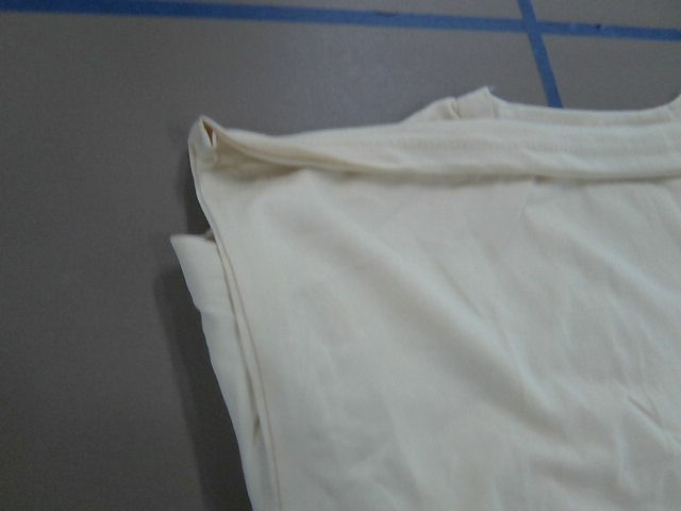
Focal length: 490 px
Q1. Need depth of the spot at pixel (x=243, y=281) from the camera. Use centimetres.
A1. ~20.3 centimetres

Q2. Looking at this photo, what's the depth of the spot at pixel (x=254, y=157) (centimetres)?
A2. ~22.1 centimetres

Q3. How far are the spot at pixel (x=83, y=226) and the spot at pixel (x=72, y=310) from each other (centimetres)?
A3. ~3.5 centimetres

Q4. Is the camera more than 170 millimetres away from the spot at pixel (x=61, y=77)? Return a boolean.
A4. True

